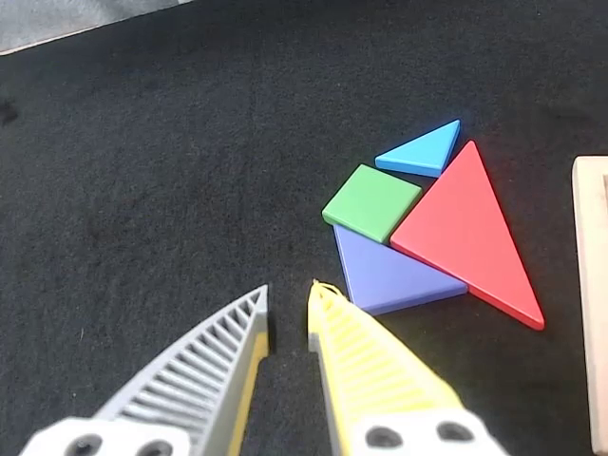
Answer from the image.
Estimate depth: the point at (468,231).
188 millimeters
What's the distance from my viewpoint to the point at (486,85)?
241 millimeters
Is the point at (355,184) located more distant from the camera compared to the point at (298,96)? Answer yes or no.
no
What's the range from the camera to the point at (280,237)?
225 millimeters
What's the depth to the point at (496,140)?
220 millimeters
Find out if the point at (328,156) is farther than 400 millimeters from the camera
Answer yes or no.
no
